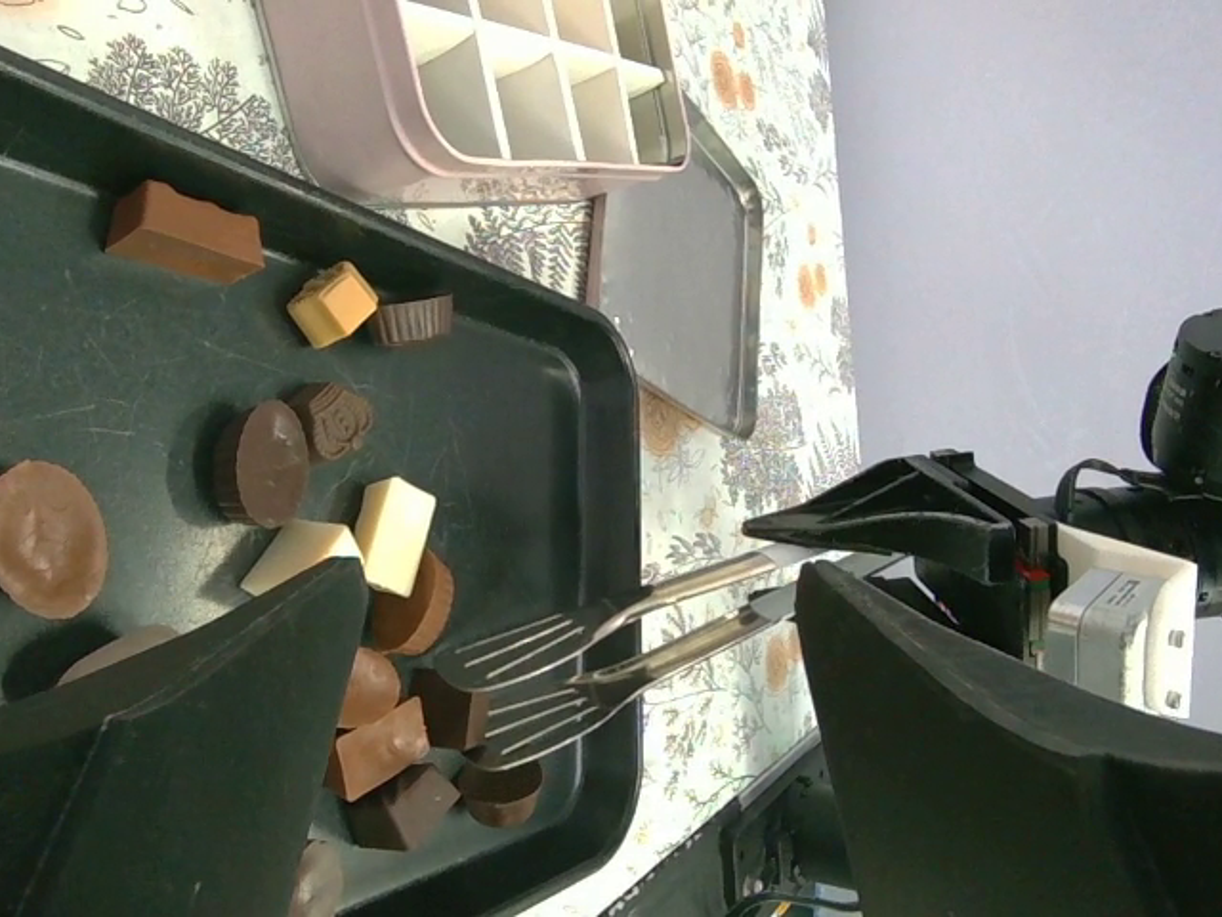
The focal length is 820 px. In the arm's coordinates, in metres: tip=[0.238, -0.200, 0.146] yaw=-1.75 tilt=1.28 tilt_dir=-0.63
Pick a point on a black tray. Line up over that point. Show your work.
Black tray: pixel (96, 358)
Spot straight below the gripper: (173, 580)
Offset right in the image ≈ -0.027 m
Offset up in the image ≈ 0.057 m
Image right, in the arm's axes = (cos(yaw), sin(yaw)) = (cos(-1.75), sin(-1.75)) = (-0.178, -0.984)
Image up, in the arm's axes = (-sin(yaw), cos(yaw)) = (0.984, -0.178)
Move = offset right * image right + offset up * image up = -0.027 * (-0.178, -0.984) + 0.057 * (0.984, -0.178) = (0.061, 0.016) m
Target = tip + move = (0.238, -0.200) + (0.061, 0.016) = (0.299, -0.184) m
Distance to move = sqrt(0.061^2 + 0.016^2) = 0.063 m
Lined up before the move (within 0.02 m)? 0.063 >= 0.02, so no
